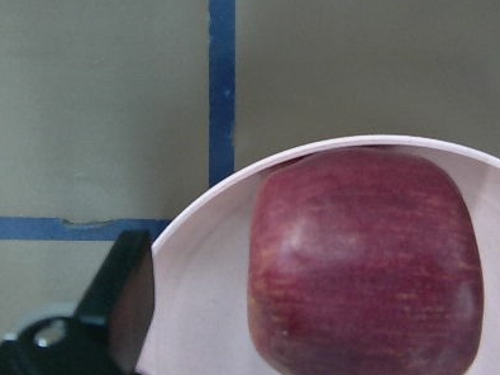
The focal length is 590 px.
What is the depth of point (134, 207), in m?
0.235
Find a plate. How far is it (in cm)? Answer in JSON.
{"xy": [201, 359], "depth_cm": 24.2}
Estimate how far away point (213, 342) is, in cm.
24.1
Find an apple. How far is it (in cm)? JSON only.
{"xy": [367, 292], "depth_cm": 15.6}
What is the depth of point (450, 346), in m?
0.158
